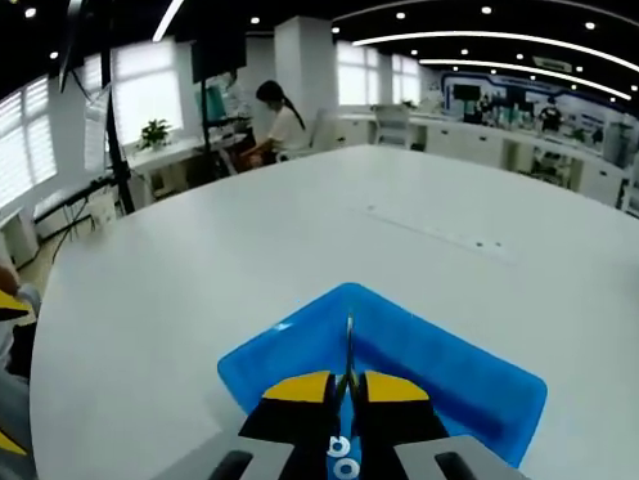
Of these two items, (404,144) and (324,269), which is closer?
(324,269)

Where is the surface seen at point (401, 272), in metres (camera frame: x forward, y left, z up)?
(0.299, -0.093, -0.037)

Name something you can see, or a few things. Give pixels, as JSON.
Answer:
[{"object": "tweezers", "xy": [349, 350]}]

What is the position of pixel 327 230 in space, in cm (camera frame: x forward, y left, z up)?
(40.4, -1.1, 1.3)

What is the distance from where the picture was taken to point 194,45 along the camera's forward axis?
1472 mm

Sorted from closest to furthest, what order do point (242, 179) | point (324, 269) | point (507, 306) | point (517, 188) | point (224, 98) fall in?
1. point (507, 306)
2. point (324, 269)
3. point (517, 188)
4. point (242, 179)
5. point (224, 98)

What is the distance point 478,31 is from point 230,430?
201.27 inches

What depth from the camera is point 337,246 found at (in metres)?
0.363

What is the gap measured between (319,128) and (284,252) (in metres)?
2.102

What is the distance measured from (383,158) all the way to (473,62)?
5.813 metres

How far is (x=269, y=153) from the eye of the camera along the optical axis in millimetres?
2092

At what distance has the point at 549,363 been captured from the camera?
0.154 meters

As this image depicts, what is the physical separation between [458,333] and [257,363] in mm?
170

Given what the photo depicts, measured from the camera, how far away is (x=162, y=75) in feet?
10.491

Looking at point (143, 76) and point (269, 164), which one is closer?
point (269, 164)

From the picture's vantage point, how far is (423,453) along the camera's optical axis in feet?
0.153

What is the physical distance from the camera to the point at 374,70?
501.9cm

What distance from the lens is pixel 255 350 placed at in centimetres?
16.0
